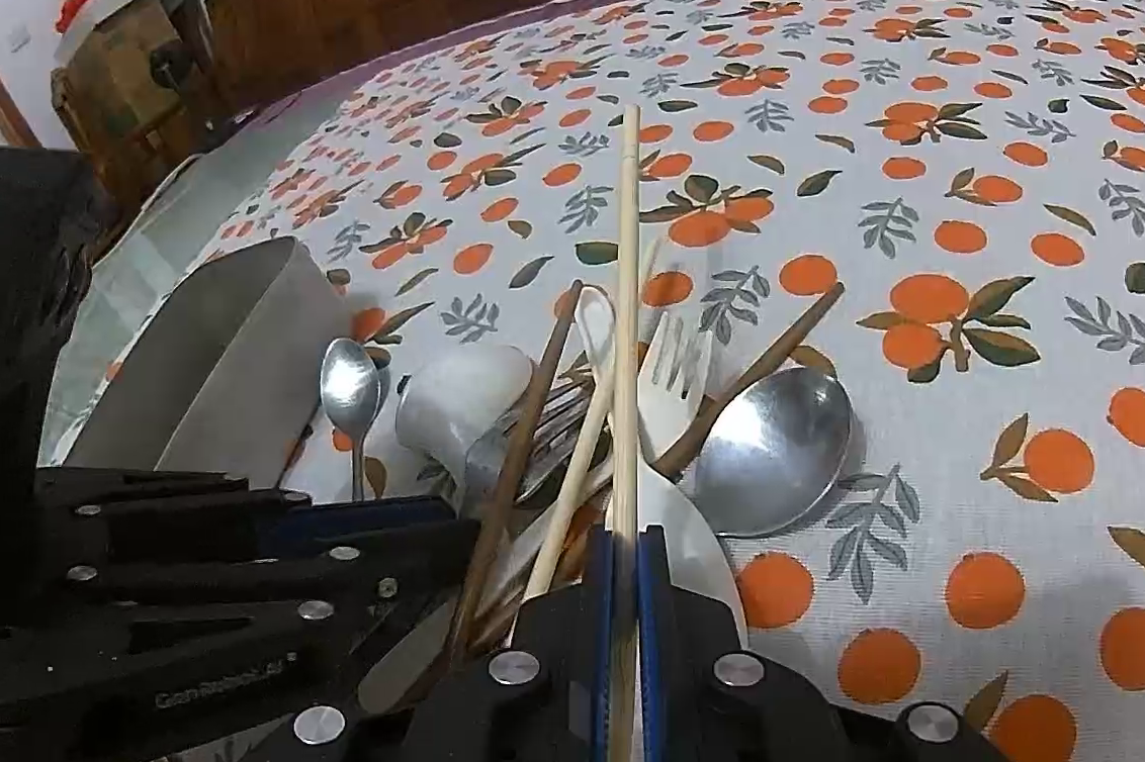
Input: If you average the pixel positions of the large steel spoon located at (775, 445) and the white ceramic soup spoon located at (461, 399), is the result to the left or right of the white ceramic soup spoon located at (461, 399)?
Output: right
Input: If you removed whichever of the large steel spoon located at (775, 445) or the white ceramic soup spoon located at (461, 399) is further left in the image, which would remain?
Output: the large steel spoon
